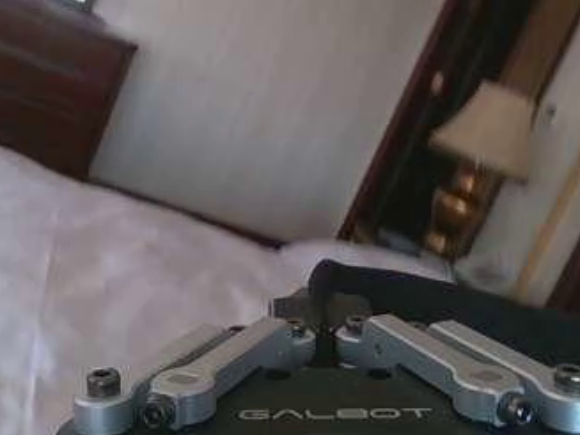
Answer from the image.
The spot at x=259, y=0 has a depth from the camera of 3.57m.
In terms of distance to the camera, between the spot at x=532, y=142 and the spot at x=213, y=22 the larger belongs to the spot at x=213, y=22.
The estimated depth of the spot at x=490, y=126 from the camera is 2.70m.
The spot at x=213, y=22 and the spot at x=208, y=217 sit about 1.07m from each other.
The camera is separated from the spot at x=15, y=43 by 2.87m.
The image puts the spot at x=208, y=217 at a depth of 3.90m.
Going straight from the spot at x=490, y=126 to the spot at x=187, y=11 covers 1.67m.
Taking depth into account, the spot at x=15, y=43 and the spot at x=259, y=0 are 1.29m apart.
